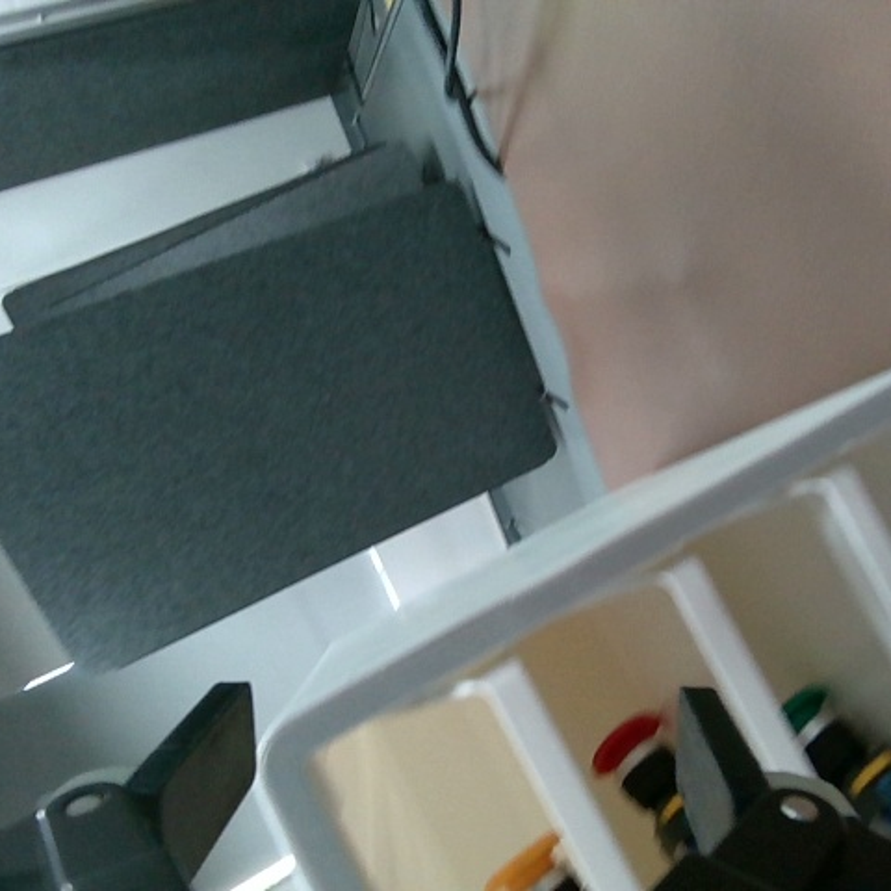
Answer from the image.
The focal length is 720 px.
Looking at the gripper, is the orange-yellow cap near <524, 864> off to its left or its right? right
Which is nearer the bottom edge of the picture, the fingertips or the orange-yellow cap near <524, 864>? the orange-yellow cap near <524, 864>
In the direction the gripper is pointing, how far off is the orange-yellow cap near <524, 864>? 8.7 cm
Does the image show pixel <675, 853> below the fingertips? yes
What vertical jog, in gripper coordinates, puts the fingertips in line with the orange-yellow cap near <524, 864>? down 9.5 cm
